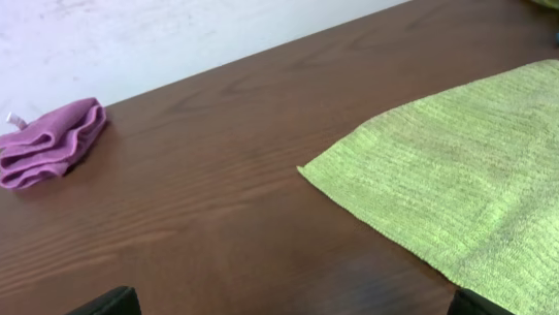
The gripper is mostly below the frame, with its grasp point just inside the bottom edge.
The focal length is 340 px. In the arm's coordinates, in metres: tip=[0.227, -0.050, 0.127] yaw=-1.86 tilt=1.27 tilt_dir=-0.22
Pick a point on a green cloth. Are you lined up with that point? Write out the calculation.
Green cloth: pixel (474, 174)
Going straight down, the gripper lands: below the picture
Error right in the picture ≈ 0.136 m
Error up in the picture ≈ 0.172 m
Picture right, in the arm's axes = (cos(yaw), sin(yaw)) = (cos(-1.86), sin(-1.86)) = (-0.285, -0.958)
Picture up, in the arm's axes = (-sin(yaw), cos(yaw)) = (0.958, -0.285)
Move = error right · picture right + error up · picture up = 0.136 · (-0.285, -0.958) + 0.172 · (0.958, -0.285) = (0.126, -0.179) m
Target = tip + move = (0.227, -0.050) + (0.126, -0.179) = (0.353, -0.229) m
Length of the move = √(0.126² + (-0.179)²) = 0.219 m
Lined up (within 0.02 m)? 0.219 ≥ 0.02, so no
